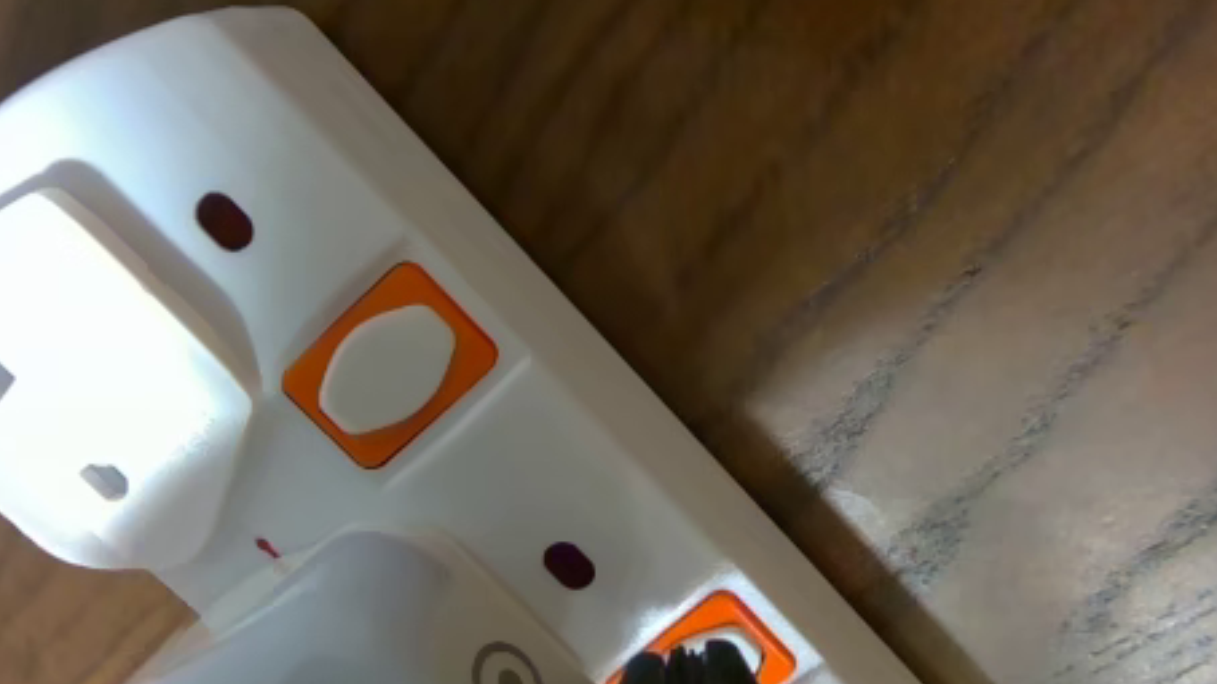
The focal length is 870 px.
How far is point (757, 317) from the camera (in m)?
0.112
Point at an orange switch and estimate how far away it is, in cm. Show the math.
Position in the image: (406, 352)
Edge pixels: (323, 429), (454, 307)
Size in the image = √((454 − 323)² + (429 − 307)²) = 179 px
Physical size ≈ 2.2 cm
Depth = focal length × physical size ÷ size in the image = 870 × 2.2 ÷ 179 = 10.7 cm
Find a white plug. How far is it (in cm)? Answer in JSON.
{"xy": [73, 398], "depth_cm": 10.4}
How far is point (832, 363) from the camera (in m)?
0.113
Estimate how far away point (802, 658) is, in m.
0.111
